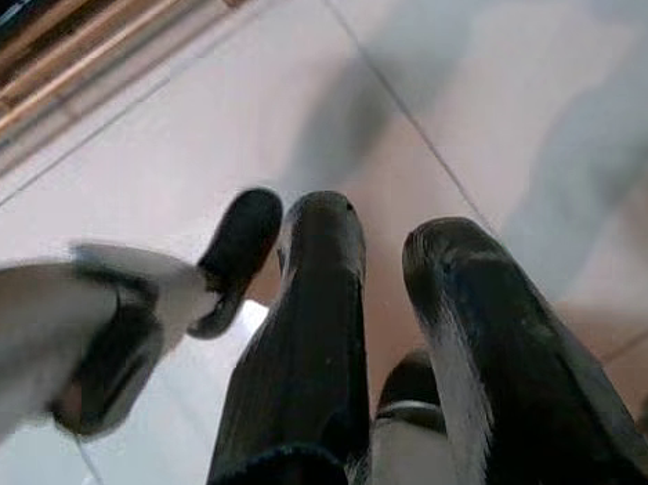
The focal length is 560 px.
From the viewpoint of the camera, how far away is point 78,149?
714 mm

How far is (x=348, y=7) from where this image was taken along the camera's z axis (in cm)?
66.9

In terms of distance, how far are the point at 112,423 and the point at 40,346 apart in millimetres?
83

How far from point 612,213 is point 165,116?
1.792 ft

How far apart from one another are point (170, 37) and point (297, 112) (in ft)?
0.640

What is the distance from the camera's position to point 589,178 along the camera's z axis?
61.7 cm

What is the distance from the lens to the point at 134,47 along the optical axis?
71.5cm

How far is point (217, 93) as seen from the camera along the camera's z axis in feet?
2.277

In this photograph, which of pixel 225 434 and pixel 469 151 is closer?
pixel 225 434

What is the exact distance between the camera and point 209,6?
693 millimetres

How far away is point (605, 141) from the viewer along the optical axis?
0.614 metres

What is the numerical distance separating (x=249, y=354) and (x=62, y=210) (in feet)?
2.380

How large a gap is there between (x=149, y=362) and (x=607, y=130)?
1.771 feet

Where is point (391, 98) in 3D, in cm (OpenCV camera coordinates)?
(8.1, -17.1, 65.4)

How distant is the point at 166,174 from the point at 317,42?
249mm

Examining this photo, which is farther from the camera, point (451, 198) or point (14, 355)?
point (451, 198)

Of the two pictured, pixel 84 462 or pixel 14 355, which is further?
pixel 84 462

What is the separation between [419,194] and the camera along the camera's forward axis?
65.2 centimetres

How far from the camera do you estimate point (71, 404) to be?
317 mm

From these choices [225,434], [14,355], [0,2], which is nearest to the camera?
[225,434]

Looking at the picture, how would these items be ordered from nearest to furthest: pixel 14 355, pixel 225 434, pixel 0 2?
pixel 225 434 → pixel 14 355 → pixel 0 2

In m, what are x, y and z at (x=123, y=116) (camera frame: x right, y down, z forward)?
(-0.253, -0.160, 0.710)

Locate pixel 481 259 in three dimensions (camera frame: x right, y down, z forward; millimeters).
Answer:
(22, 2, 76)
